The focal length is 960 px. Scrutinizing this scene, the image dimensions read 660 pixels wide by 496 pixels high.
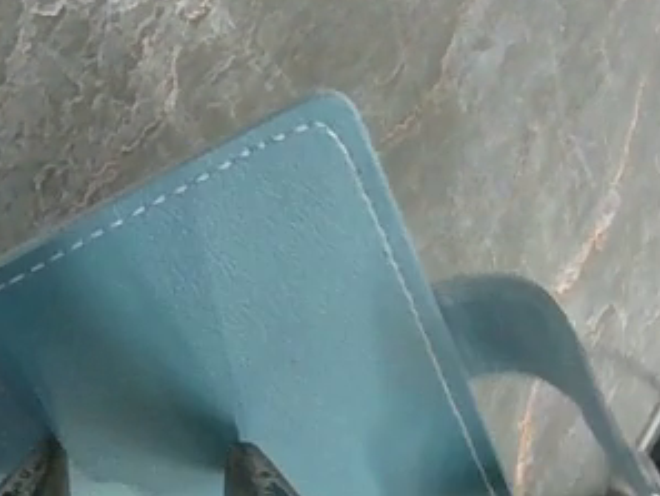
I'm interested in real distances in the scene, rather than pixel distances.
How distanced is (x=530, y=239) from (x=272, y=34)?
0.15 metres

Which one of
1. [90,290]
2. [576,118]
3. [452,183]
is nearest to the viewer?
[90,290]

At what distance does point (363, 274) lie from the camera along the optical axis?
5.56 inches

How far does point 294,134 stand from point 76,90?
5.3 centimetres

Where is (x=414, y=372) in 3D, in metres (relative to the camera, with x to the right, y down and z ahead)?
(0.013, 0.020, 0.153)

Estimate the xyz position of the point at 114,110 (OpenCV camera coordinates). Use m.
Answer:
(-0.038, -0.024, 0.170)

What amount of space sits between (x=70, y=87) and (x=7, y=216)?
25mm

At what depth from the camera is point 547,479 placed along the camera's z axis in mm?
359

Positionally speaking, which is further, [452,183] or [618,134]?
[618,134]

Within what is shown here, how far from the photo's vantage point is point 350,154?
132 millimetres

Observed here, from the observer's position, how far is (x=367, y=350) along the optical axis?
0.15m

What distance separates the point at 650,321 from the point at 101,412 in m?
0.35

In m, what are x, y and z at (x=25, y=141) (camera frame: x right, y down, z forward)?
(-0.050, -0.018, 0.153)

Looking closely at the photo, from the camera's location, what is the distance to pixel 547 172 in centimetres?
33.5

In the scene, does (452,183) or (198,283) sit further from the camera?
(452,183)

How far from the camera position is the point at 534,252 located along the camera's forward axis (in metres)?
0.33

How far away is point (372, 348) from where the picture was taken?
5.82 inches

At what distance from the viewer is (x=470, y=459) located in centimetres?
16.6

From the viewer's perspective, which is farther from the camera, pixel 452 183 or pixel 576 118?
pixel 576 118

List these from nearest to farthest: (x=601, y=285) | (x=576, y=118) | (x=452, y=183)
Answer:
(x=452, y=183) < (x=576, y=118) < (x=601, y=285)

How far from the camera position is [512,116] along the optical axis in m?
0.31

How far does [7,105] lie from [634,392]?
0.34 metres

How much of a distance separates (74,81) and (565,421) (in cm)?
26.0
